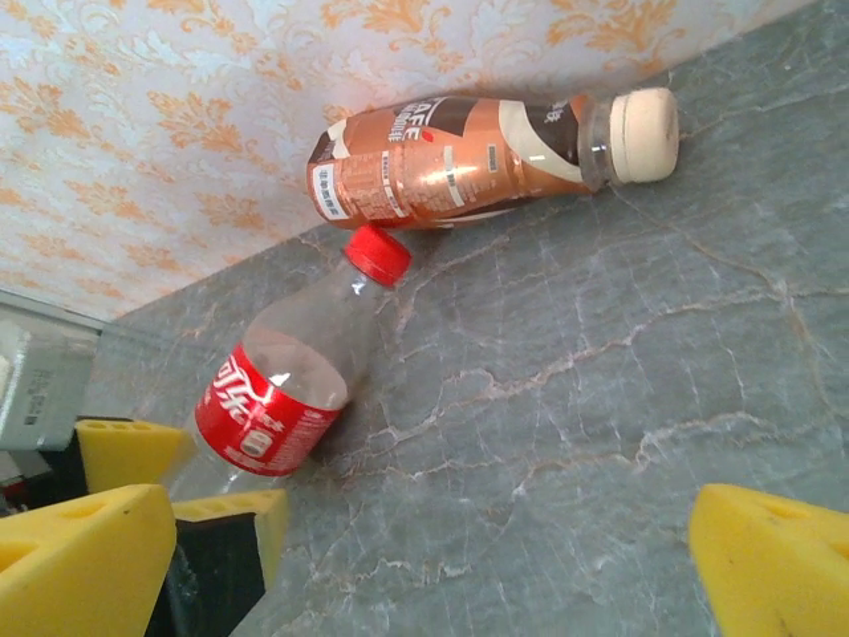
(1) To drag the cream cap at (644, 116) toward the centre of the photo, which way should it be pulled, left or right? Format: JSON
Solution: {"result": "left"}
(2) To tow the cream cap at (644, 116) further from the centre of the photo, which side of it should the rope be tied to, left or right? Format: JSON
Solution: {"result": "right"}
